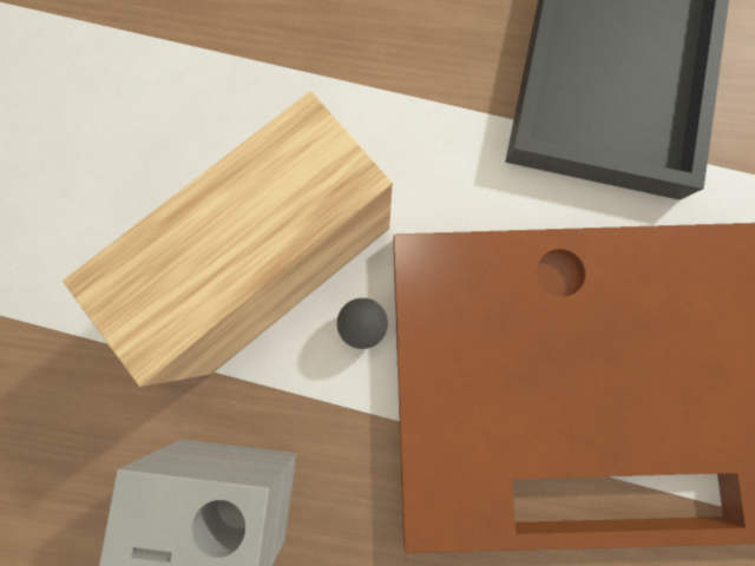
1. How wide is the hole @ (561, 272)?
1.1 inches
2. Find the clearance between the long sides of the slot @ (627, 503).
1.1 inches
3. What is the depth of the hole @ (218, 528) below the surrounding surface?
1.2 inches
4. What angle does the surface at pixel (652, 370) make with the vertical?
90°
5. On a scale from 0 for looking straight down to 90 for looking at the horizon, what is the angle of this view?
8°
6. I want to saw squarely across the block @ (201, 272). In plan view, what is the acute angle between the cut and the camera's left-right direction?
54°
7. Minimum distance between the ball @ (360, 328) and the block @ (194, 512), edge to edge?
2.8 inches
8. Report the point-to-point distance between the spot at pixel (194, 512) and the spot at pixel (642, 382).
9.6 inches
